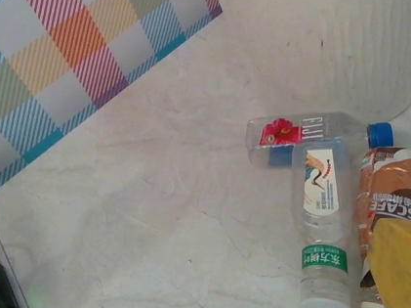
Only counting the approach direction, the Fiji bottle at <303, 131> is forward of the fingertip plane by 0.315 meters.
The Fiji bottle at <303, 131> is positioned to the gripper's right.
